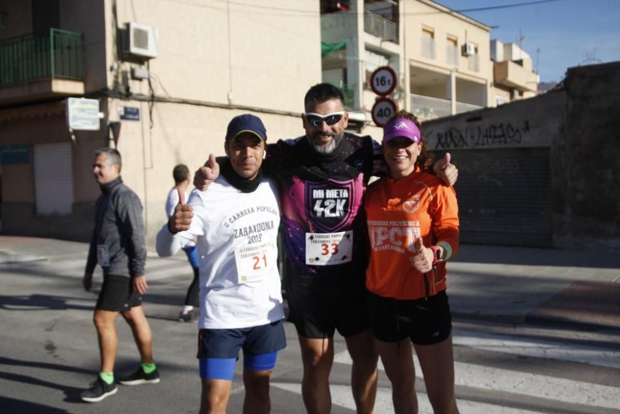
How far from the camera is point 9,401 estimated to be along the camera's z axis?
465cm

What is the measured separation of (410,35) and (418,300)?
87.3 feet

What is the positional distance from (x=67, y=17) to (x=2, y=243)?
6.44 m

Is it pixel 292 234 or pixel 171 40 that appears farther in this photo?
pixel 171 40

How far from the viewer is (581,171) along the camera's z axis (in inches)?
462

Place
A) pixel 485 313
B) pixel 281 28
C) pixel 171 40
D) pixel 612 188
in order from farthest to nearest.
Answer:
pixel 281 28
pixel 171 40
pixel 612 188
pixel 485 313

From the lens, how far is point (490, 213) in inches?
521

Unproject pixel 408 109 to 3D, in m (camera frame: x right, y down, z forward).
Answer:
(4.64, -4.57, 27.47)

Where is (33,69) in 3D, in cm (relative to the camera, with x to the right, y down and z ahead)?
(-769, -382, 1631)

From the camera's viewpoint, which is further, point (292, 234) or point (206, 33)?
point (206, 33)

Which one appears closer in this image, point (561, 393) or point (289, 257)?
point (289, 257)

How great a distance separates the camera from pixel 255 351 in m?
3.23

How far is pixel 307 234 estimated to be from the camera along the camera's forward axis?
3332mm

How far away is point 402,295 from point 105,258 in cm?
274

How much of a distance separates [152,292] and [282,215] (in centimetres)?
643

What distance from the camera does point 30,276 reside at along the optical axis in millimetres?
11148

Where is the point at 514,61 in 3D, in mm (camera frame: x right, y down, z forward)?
(14717, -10465, 42062)

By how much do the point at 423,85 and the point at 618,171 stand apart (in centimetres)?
2399

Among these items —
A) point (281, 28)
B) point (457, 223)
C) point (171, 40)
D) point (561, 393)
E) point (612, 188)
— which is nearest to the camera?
point (457, 223)

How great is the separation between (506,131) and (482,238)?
245 centimetres

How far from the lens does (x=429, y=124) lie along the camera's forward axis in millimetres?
14164

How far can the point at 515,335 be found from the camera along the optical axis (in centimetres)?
644

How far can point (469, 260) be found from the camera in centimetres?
1152
